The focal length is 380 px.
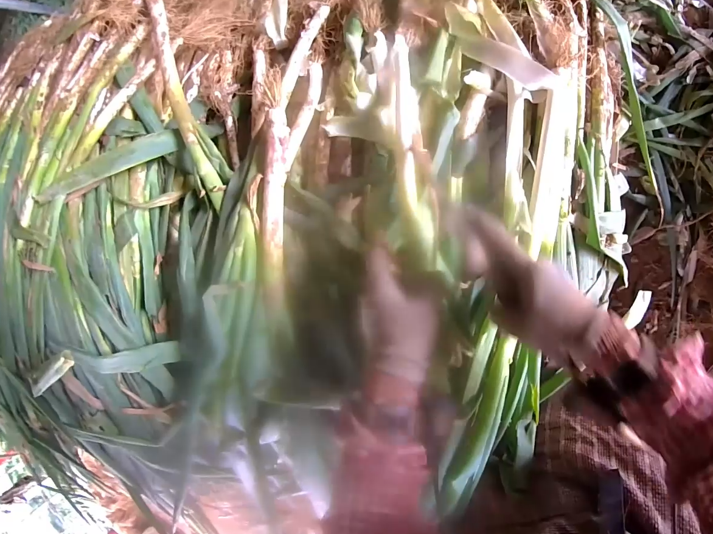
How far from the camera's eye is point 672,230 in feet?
2.17

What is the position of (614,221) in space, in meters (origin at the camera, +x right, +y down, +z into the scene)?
(0.401, -0.072, 0.484)

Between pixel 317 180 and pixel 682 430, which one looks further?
pixel 317 180

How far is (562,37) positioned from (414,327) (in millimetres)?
464

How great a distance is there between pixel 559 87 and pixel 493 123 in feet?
0.36

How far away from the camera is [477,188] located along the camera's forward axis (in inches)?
19.28

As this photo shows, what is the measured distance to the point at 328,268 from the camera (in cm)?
49.8

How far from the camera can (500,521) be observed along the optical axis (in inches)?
14.63

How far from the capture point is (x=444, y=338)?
1.213ft

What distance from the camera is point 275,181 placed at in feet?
1.43

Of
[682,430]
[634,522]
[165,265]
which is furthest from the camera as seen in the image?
[165,265]

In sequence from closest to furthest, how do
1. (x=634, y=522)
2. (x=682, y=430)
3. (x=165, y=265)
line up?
1. (x=682, y=430)
2. (x=634, y=522)
3. (x=165, y=265)

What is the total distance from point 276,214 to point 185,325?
0.20m

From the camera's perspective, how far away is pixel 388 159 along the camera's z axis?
463 millimetres

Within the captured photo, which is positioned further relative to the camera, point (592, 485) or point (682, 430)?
point (592, 485)

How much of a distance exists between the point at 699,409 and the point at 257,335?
457 mm

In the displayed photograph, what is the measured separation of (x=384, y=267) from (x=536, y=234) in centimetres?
20.1

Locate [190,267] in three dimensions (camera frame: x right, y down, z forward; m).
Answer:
(-0.232, 0.001, 0.482)

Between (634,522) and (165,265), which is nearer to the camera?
(634,522)

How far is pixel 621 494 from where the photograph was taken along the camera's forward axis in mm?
289

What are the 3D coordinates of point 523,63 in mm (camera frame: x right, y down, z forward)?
(214, -281, 417)

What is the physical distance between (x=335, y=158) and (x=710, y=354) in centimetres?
87.6

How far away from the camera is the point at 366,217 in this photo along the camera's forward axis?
48.7 cm
